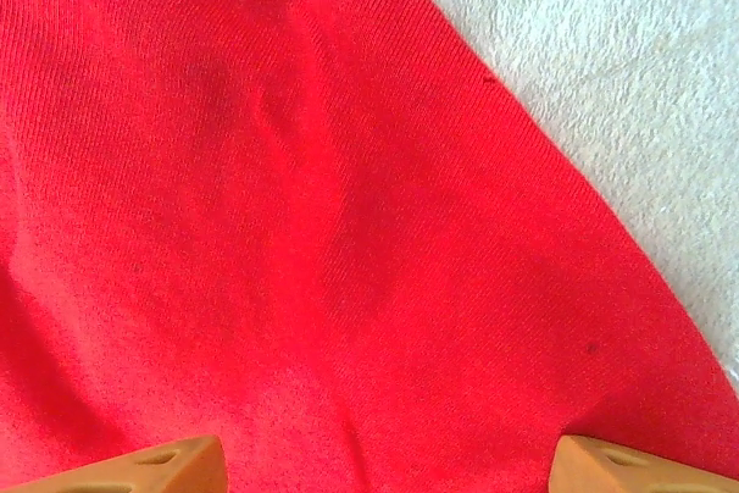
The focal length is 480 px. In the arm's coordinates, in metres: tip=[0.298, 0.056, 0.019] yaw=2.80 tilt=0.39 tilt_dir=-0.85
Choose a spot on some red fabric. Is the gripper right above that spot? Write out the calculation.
Red fabric: pixel (294, 238)
Where the gripper would land: (401, 440)
Offset right in the picture ~ -0.021 m
Offset up in the picture ~ 0.041 m
Picture right, in the arm's axes = (cos(yaw), sin(yaw)) = (cos(2.80), sin(2.80)) = (-0.942, 0.335)
Picture up, in the arm's axes = (-sin(yaw), cos(yaw)) = (-0.335, -0.942)
Move = offset right * picture right + offset up * picture up = -0.021 * (-0.942, 0.335) + 0.041 * (-0.335, -0.942) = (0.006, -0.046) m
Goal = tip + move = (0.298, 0.056) + (0.006, -0.046) = (0.304, 0.010) m
Distance to move = sqrt(0.006**2 + (-0.046)**2) = 0.046 m
Lined up (within 0.02 m)? 0.046 >= 0.02, so no
